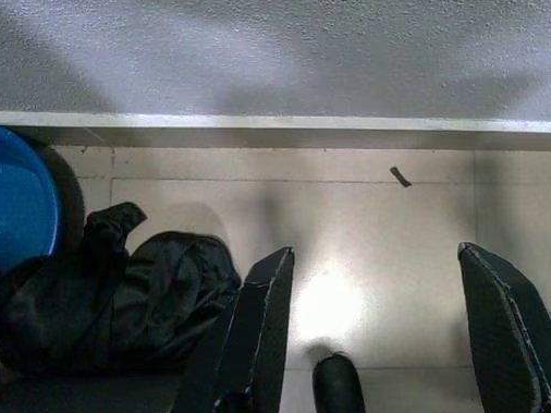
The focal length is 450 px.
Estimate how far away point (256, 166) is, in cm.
70.3
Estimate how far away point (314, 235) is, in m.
0.694
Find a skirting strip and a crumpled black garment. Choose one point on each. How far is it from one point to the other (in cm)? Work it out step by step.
Skirting strip: at (318, 125), depth ≈ 60.6 cm
Crumpled black garment: at (112, 299), depth ≈ 59.5 cm
Offset across the image ≈ 36.2 cm
Depth offset = 60.6 - 59.5 = 1.1 cm
Straight-line distance = sqrt(offset across the image^2 + depth offset^2) = sqrt(36.2^2 + 1.1^2) = 36.2 cm
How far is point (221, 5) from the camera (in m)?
0.351
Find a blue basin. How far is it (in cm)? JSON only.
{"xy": [8, 202], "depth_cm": 66.3}
